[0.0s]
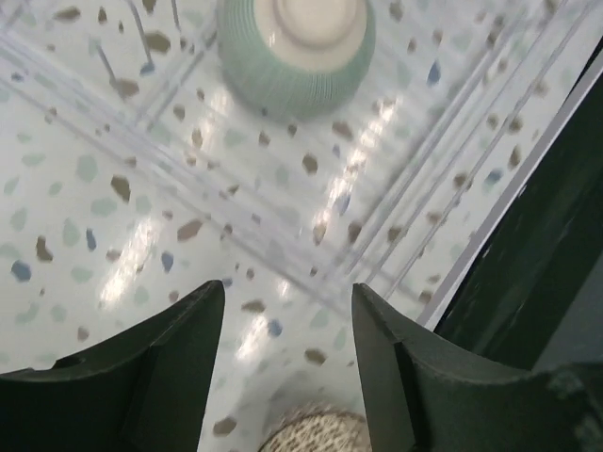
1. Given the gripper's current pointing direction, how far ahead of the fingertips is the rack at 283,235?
11.9 centimetres
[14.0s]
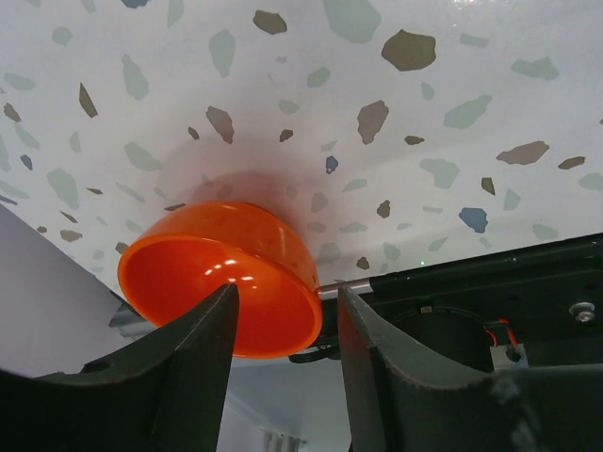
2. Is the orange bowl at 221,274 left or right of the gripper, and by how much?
left by 4.8 centimetres
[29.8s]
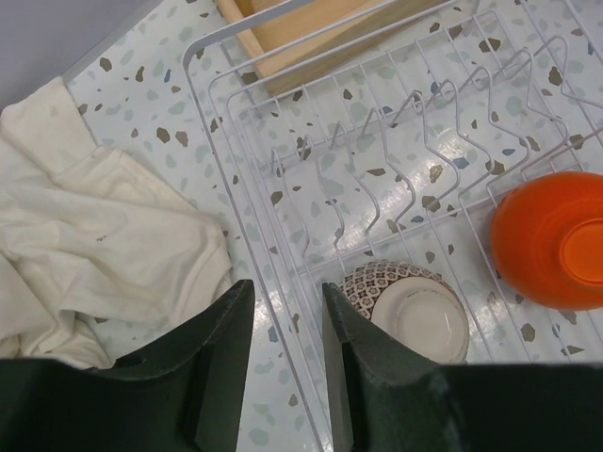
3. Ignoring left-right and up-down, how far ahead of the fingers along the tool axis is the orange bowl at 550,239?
8.5 centimetres
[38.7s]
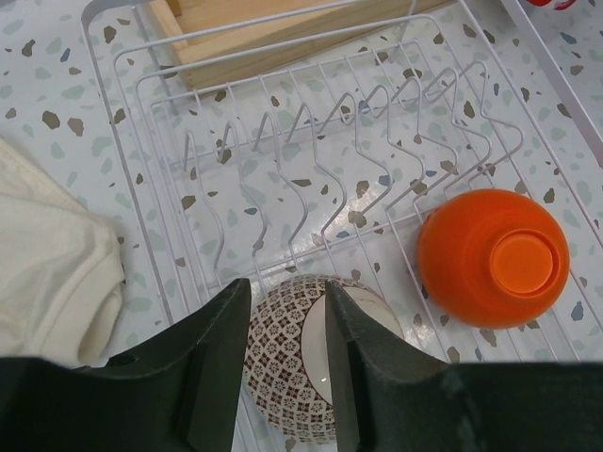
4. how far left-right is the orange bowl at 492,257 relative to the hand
right by 13.3 centimetres
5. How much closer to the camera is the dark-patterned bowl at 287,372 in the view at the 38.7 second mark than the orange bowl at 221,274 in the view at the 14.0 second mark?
3.3 centimetres
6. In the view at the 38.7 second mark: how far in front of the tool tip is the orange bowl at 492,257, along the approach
6.8 centimetres
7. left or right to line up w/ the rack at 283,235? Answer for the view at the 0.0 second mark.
left
